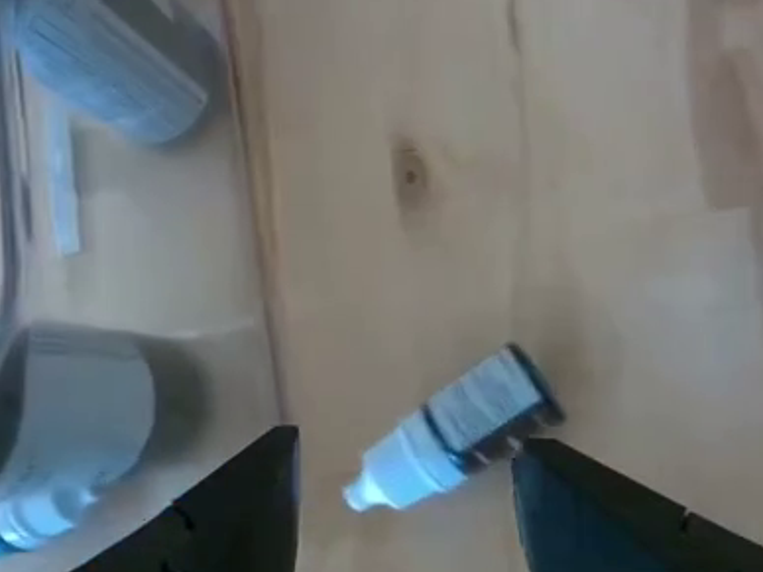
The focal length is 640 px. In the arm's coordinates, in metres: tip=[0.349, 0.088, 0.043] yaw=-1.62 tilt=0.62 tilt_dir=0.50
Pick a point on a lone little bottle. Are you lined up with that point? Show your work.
Lone little bottle: at (455, 427)
Where the gripper would land if lowered straight down: (438, 457)
Error right in the picture ≈ 0.004 m
Error up in the picture ≈ 0.005 m
Picture right, in the arm's axes = (cos(yaw), sin(yaw)) = (cos(-1.62), sin(-1.62)) = (-0.049, -0.999)
Picture up, in the arm's axes = (-sin(yaw), cos(yaw)) = (0.999, -0.049)
Move = error right × picture right + error up × picture up = 0.004 × (-0.049, -0.999) + 0.005 × (0.999, -0.049) = (0.005, -0.004) m
Goal = tip + move = (0.349, 0.088) + (0.005, -0.004) = (0.354, 0.084) m
Distance to move = √(0.005² + (-0.004)²) = 0.006 m
Lined up (within 0.02 m)? 0.006 < 0.02, so yes
